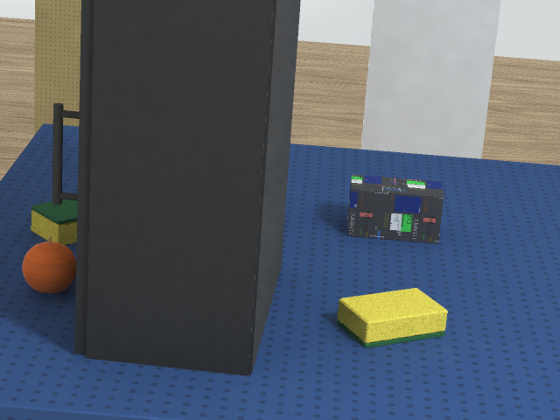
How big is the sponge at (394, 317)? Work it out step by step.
Real span ~ 13.1 cm
Opposite edges: (339, 325), (446, 310)
Span in the image = sqrt((446 - 339)**2 + (325 - 310)**2) = 108 px
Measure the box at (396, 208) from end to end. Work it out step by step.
Real span ~ 13.0 cm
Opposite edges: (349, 205), (441, 212)
Span in the image = sqrt((441 - 349)**2 + (212 - 205)**2) = 92 px
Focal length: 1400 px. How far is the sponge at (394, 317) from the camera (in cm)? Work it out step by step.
Distance = focal length * real span / span in the image = 1400 * 13.1 / 108 = 169.8 cm
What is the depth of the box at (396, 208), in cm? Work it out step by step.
Distance = focal length * real span / span in the image = 1400 * 13.0 / 92 = 197.8 cm
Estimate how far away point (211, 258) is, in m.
1.528
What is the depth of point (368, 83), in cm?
380.9
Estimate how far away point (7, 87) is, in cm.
532.1
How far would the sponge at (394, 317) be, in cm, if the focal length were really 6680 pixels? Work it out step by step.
Distance = focal length * real span / span in the image = 6680 * 13.1 / 108 = 810.3 cm
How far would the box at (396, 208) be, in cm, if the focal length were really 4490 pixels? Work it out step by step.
Distance = focal length * real span / span in the image = 4490 * 13.0 / 92 = 634.5 cm
